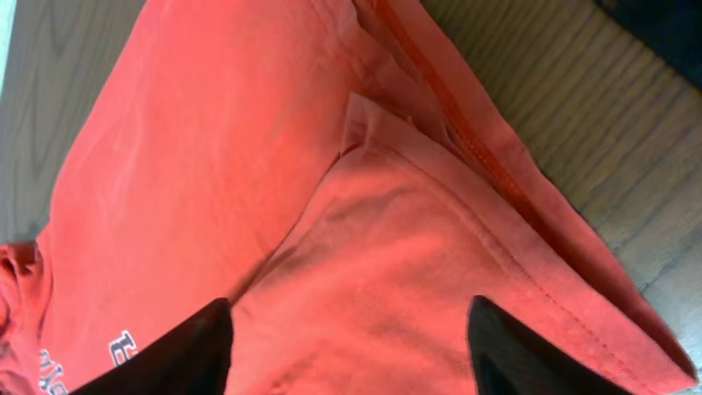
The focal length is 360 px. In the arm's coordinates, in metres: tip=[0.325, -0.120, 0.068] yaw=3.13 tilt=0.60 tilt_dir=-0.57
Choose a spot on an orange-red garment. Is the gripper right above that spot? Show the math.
Orange-red garment: at (301, 177)
Spot straight below the gripper: (434, 253)
Offset right in the image ~ -0.075 m
Offset up in the image ~ 0.032 m
Image right, in the arm's axes = (cos(yaw), sin(yaw)) = (cos(3.13), sin(3.13)) = (-1.000, 0.012)
Image up, in the arm's axes = (-sin(yaw), cos(yaw)) = (-0.012, -1.000)
Move = offset right * image right + offset up * image up = -0.075 * (-1.000, 0.012) + 0.032 * (-0.012, -1.000) = (0.075, -0.033) m
Goal = tip + move = (0.325, -0.120) + (0.075, -0.033) = (0.400, -0.153) m
Length of the move = sqrt(0.075**2 + (-0.033)**2) = 0.082 m
Lined up (within 0.02 m)? 0.082 >= 0.02, so no
